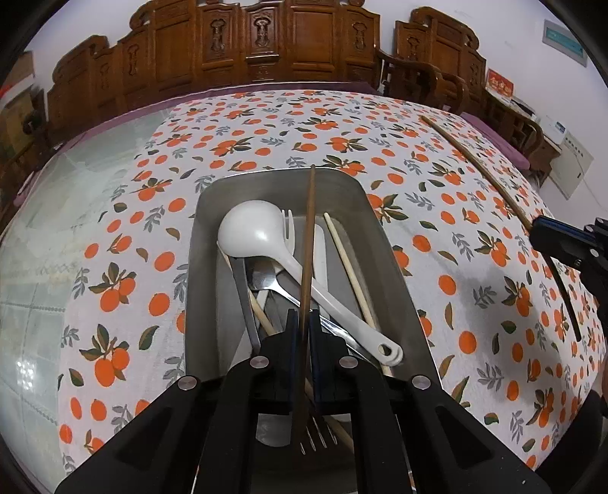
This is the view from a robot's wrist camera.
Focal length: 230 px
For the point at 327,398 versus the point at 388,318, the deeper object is the point at 388,318.
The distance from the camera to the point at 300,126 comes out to 33.6 centimeters.
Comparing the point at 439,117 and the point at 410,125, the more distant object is the point at 439,117.
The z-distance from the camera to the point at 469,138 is 41.9 centimeters.
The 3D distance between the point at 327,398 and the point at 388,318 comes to 9.4 centimeters.
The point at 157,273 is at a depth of 17.8 centimeters.
